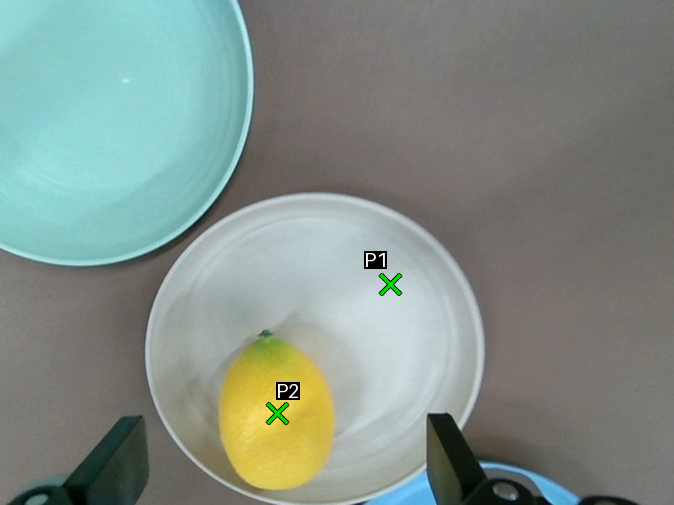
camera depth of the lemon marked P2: 243 millimetres
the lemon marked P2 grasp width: 62 millimetres
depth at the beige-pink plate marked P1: 283 millimetres
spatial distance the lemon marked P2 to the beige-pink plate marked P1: 98 millimetres
